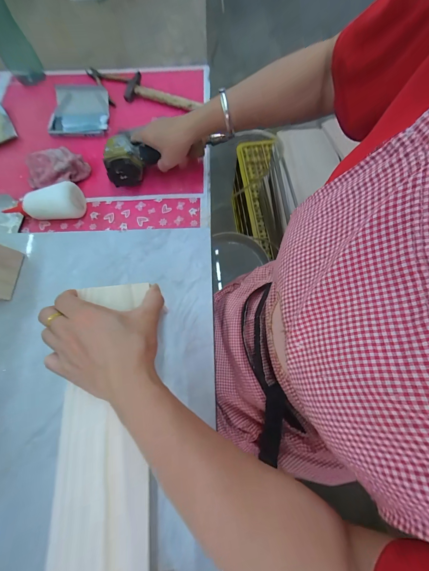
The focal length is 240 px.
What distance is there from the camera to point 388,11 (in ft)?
0.672

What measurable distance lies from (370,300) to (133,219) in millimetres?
438

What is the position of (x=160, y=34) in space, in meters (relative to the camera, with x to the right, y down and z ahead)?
(-0.193, -0.891, 0.862)

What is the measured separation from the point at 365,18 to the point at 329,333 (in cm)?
30.7

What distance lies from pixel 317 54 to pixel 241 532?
0.481m

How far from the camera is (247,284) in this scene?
1.422 ft

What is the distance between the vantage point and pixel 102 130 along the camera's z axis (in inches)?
21.92

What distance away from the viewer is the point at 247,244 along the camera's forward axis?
86.9 cm

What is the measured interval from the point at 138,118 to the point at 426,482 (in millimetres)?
727

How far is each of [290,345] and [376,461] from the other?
86 millimetres

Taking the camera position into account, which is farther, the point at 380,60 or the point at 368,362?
the point at 380,60

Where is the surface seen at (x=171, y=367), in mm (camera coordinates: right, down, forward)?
(-66, 125, 370)

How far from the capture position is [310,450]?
31.7 cm

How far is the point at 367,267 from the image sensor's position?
0.550 ft

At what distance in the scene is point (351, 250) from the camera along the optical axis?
0.555ft

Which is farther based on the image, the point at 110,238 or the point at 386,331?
the point at 110,238

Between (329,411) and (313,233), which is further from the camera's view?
(313,233)

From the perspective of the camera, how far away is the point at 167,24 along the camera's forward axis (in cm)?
84.7

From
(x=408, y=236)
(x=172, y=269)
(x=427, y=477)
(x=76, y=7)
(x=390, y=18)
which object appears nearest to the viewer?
(x=427, y=477)

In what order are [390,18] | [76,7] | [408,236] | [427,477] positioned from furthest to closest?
[76,7] > [390,18] > [408,236] > [427,477]

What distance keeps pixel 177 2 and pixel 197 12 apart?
0.278 feet

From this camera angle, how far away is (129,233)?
1.509ft

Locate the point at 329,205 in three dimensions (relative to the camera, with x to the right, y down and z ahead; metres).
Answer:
(0.098, -0.068, 0.207)
